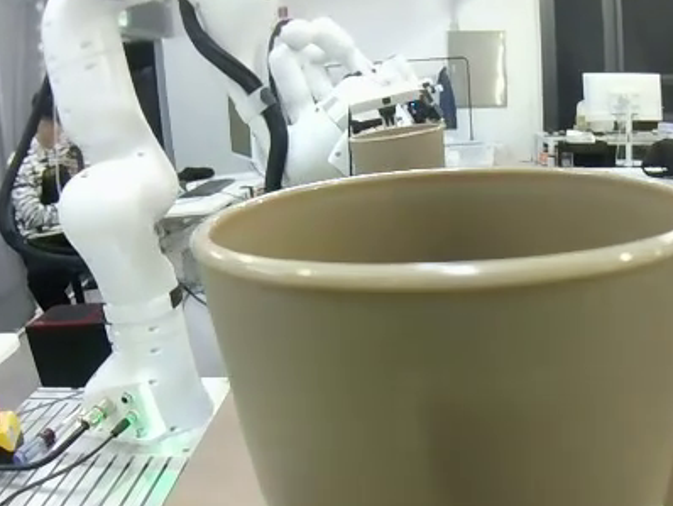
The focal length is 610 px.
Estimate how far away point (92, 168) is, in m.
0.68
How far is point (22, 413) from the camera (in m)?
0.91
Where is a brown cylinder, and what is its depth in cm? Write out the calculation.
Location: (413, 146)
Opposite edges: (351, 153), (444, 145)
Size in the image = √((444 - 351)² + (153 - 145)²) = 93 px
Physical size ≈ 8.2 cm
Distance = focal length × physical size / size in the image = 610 × 8.2 / 93 = 53.8 cm
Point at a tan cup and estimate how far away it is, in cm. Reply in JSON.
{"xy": [459, 400], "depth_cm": 6.5}
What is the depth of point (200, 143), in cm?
581.0
